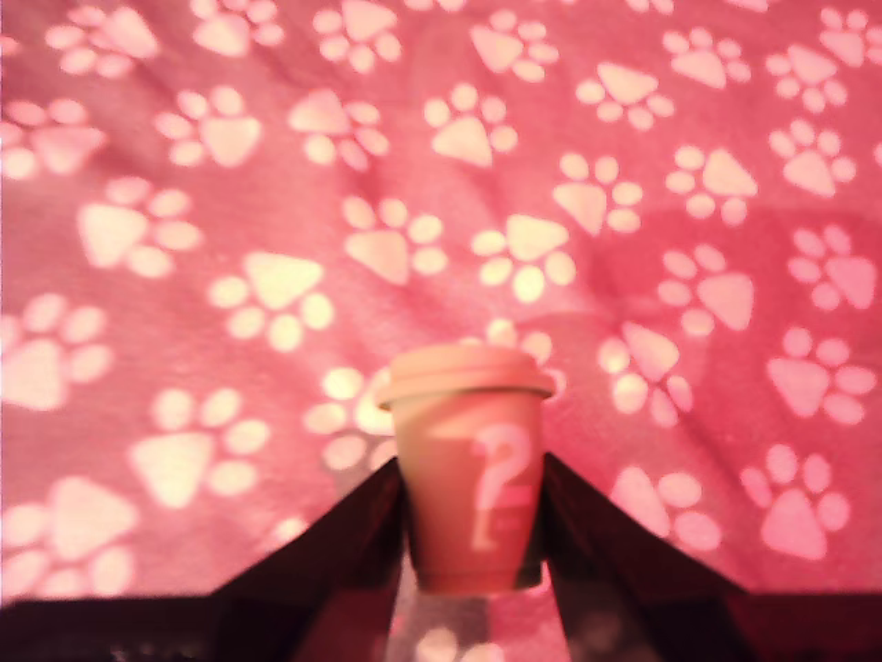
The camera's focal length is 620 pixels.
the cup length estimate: 43mm.
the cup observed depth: 109mm.
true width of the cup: 26mm.
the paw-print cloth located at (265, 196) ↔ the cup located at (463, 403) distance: 115mm.
